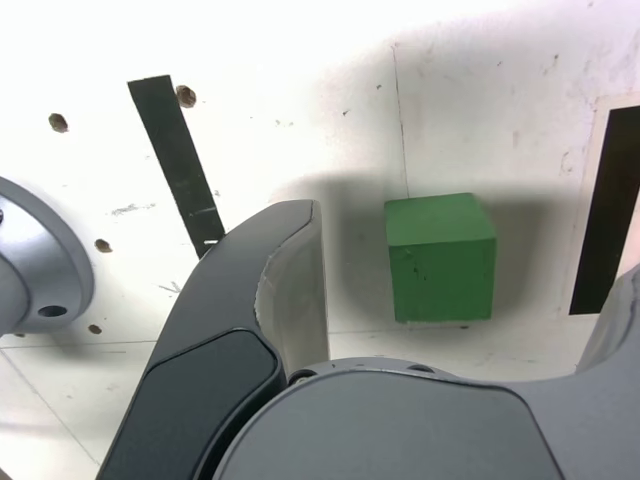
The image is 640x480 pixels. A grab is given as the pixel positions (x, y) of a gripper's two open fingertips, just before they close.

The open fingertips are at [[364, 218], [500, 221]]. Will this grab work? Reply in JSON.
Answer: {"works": true}

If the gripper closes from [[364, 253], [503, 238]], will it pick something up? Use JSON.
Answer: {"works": true}

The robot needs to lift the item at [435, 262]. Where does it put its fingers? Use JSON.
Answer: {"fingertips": [[364, 249], [502, 237]]}

